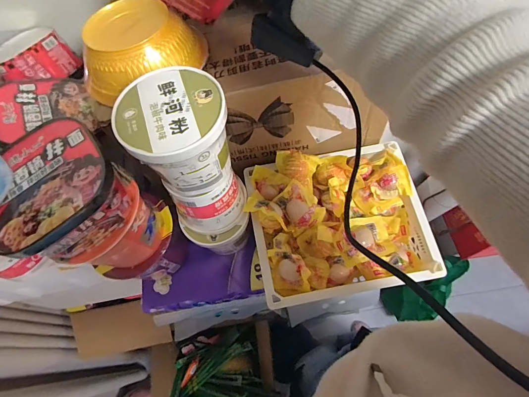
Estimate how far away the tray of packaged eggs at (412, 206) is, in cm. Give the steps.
Opposite edges: (255, 242), (424, 211)
Physical size: about 28.8 cm
Size in pixels = sqrt((424 - 255)^2 + (242 - 211)^2) = 172 px
Focal length: about 310 px
Depth = focal length * physical size / size in pixels = 310 * 28.8 / 172 = 51.9 cm
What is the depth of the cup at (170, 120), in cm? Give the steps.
Opposite edges: (179, 66), (179, 189)
Physical size: about 14.4 cm
Size in pixels = 189 - 66 = 123 px
Depth = focal length * physical size / size in pixels = 310 * 14.4 / 123 = 36.3 cm
